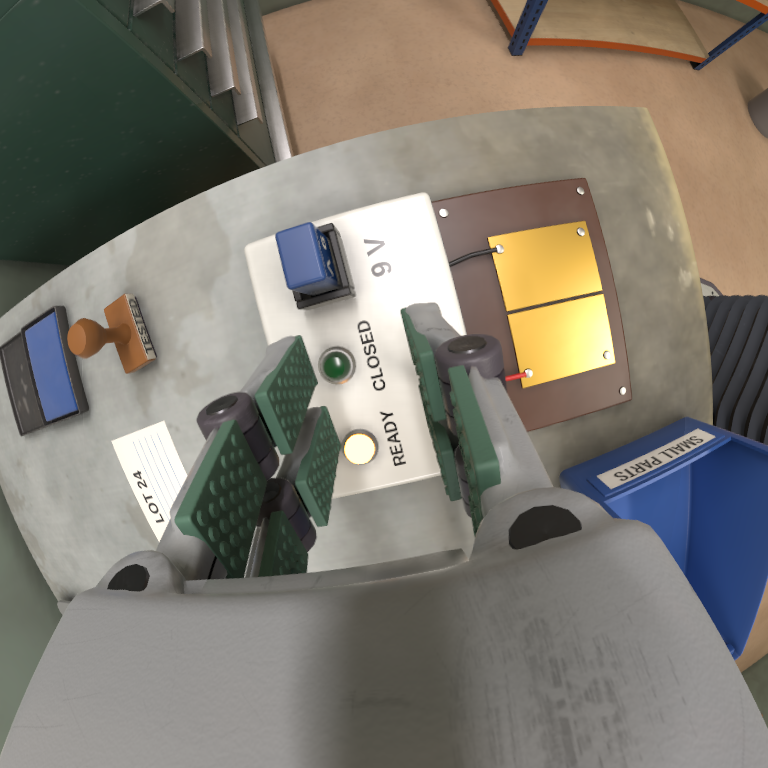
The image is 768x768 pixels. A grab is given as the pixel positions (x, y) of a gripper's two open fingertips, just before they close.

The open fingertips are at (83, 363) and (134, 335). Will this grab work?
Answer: Yes

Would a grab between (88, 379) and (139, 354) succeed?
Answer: No

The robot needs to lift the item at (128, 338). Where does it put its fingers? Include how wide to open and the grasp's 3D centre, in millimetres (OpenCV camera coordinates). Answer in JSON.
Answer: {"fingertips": [[92, 313], [107, 363]], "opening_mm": 42, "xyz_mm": [-219, -35, 238]}

